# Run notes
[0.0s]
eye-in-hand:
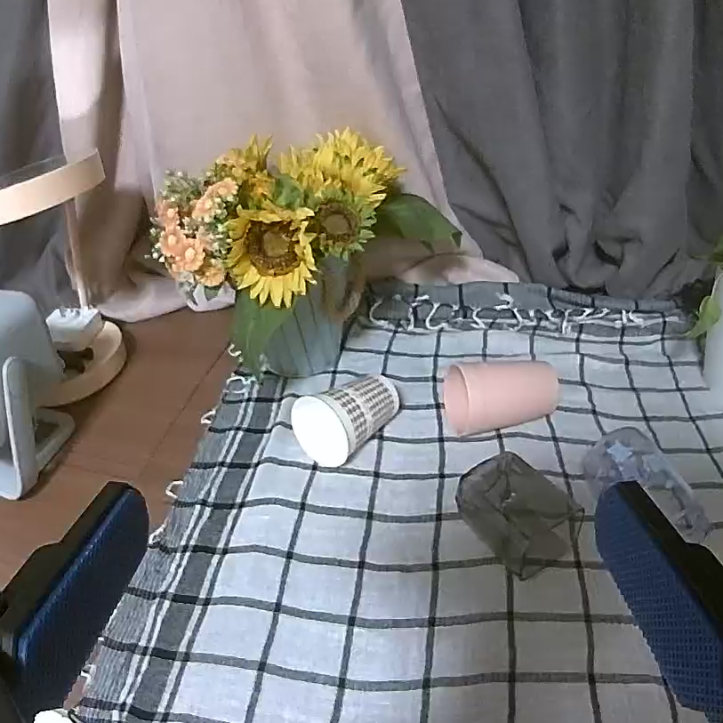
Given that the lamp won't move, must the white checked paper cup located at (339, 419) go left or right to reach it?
left
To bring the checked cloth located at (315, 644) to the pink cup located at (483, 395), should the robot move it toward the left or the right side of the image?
right
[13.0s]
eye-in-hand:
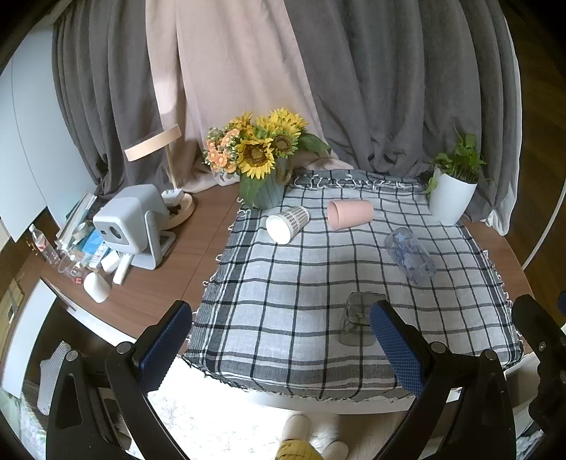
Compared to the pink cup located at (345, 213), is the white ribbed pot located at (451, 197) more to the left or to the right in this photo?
right
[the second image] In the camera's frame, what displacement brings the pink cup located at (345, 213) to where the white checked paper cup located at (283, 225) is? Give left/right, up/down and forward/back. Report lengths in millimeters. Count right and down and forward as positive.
[-143, 31, -6]
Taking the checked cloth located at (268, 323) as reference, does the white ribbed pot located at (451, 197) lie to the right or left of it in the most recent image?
right
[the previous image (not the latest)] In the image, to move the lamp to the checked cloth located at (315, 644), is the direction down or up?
down
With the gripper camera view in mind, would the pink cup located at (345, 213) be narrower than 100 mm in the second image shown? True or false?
True
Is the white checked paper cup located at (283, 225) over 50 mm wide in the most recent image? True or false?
True
